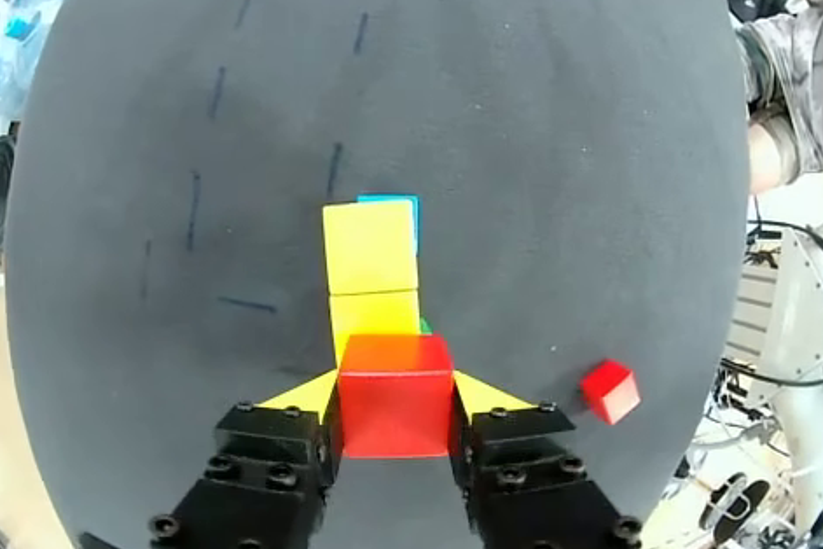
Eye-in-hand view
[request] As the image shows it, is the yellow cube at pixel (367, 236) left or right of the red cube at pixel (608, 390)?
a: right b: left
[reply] b: left
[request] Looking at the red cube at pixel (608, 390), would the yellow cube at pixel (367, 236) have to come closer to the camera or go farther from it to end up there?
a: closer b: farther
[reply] b: farther
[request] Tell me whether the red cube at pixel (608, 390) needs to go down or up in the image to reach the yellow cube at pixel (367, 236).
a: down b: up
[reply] b: up
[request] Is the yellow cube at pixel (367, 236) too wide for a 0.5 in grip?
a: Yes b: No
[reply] a: Yes
